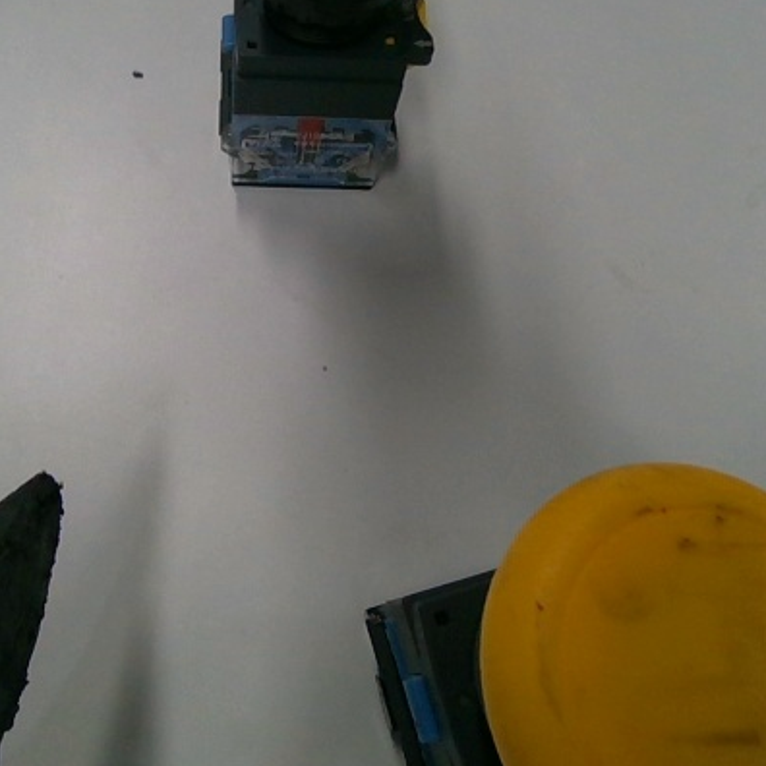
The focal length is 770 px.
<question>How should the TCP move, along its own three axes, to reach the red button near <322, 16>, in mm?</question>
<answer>6 mm to the left, 51 mm up and 58 mm forward</answer>
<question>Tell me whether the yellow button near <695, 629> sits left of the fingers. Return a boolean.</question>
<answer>False</answer>
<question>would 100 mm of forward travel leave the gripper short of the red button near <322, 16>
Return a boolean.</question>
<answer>False</answer>
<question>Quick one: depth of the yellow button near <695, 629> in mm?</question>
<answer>64 mm</answer>
